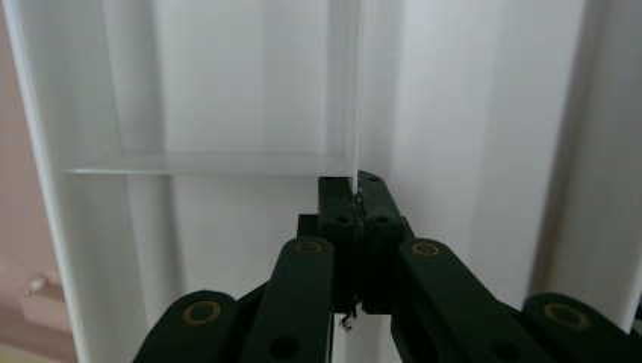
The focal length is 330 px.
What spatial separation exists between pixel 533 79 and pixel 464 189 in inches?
2.36

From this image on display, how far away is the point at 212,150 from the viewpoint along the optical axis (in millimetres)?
170

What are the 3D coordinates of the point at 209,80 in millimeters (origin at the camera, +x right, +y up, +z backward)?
(-55, 50, -163)

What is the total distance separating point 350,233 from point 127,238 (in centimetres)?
14.7

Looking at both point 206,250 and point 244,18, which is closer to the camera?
point 244,18

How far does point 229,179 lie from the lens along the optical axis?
17.0cm

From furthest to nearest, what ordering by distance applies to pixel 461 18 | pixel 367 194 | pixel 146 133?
pixel 146 133, pixel 461 18, pixel 367 194

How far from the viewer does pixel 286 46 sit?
0.513 ft

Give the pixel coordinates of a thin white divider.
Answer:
(226,162)

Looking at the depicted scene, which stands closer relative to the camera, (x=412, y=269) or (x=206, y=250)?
(x=412, y=269)

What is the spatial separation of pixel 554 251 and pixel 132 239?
0.227 meters

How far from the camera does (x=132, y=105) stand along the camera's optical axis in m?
0.168

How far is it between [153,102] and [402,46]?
0.412 feet

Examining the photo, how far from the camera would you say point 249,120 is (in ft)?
0.543

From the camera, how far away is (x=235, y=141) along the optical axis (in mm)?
168

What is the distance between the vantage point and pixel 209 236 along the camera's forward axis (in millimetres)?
178

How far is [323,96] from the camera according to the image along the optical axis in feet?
0.527

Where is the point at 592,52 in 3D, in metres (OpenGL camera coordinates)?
(0.123, 0.059, -0.147)
